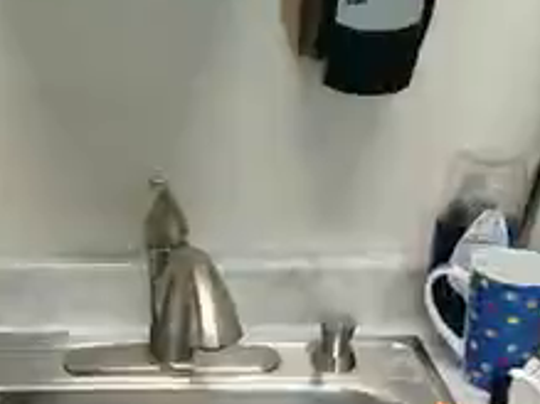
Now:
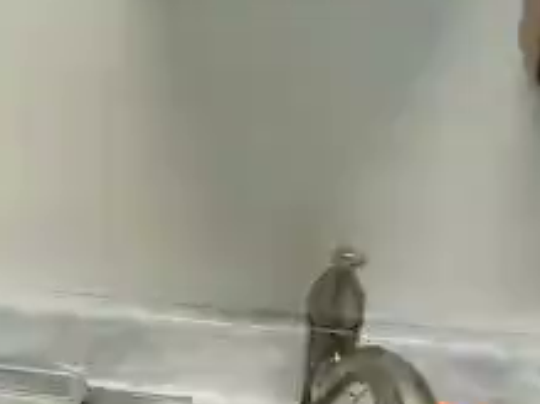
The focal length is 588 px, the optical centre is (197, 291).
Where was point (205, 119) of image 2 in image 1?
[54, 94]
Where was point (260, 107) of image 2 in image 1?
[96, 82]
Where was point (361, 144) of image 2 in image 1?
[178, 108]
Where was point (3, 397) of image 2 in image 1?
out of view
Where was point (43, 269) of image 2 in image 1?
out of view
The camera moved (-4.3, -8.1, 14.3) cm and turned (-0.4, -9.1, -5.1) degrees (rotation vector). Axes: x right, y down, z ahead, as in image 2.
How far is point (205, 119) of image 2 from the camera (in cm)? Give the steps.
In image 1: (54, 94)
Lens distortion: small
Corrected for the turn = (54, 94) rotated by (0.4, 9.1, 5.1) degrees = (167, 86)
Disparity in x = 167 − 205 = -38 px
Pixels from centre = 167 − 197 = -30 px
Depth = (focal length × move right − pixels from centre × move ahead) ÷ disparity = (588 × (-4.3) − (-30) × 14.3) ÷ (-38) = (-2528.4 − (-429)) ÷ (-38) = -2099.4 ÷ (-38) = 55.2 cm
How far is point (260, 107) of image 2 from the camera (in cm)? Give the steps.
In image 1: (96, 82)
Lens distortion: small
Corrected for the turn = (96, 82) rotated by (0.4, 9.1, 5.1) degrees = (209, 76)
Disparity in x = 209 − 260 = -51 px
Pixels from centre = 209 − 197 = 12 px
Depth = (focal length × move right − pixels from centre × move ahead) ÷ disparity = (588 × (-4.3) − 12 × 14.3) ÷ (-51) = (-2528.4 − 171.6) ÷ (-51) = -2700 ÷ (-51) = 52.9 cm
